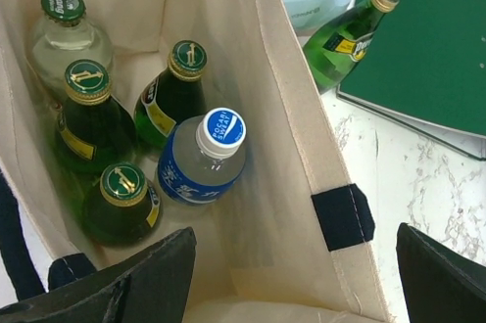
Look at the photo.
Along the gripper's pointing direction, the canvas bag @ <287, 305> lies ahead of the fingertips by 0.030 meters.
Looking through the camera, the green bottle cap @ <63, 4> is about 0.267 meters away.
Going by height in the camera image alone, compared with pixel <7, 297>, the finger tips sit higher.
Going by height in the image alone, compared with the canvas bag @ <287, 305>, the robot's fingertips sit higher.
